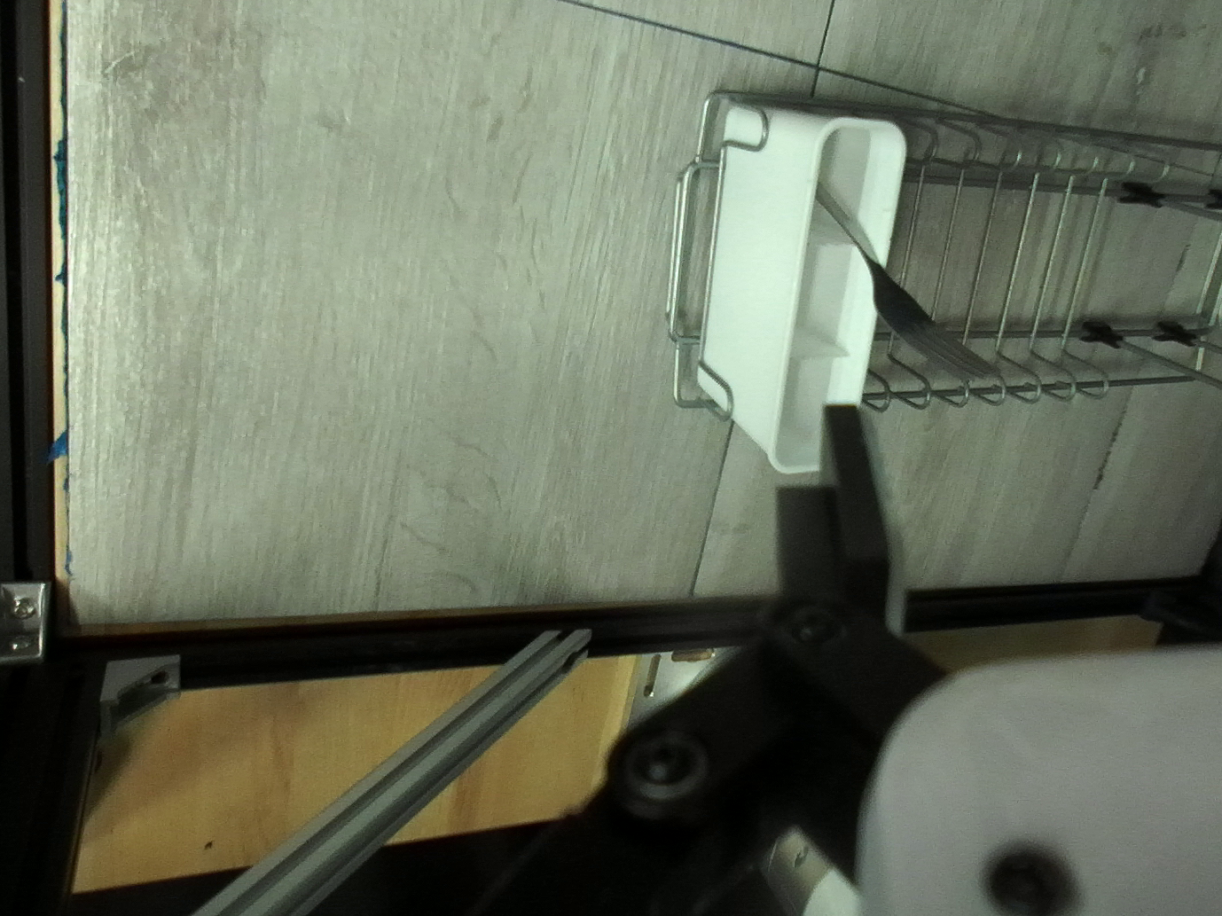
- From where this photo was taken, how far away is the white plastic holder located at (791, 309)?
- 39.9 cm
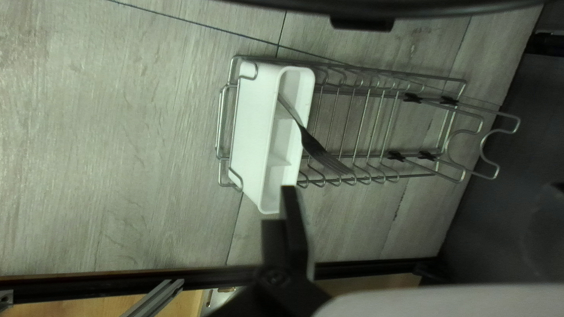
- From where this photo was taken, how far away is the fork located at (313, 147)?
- 40.2 cm
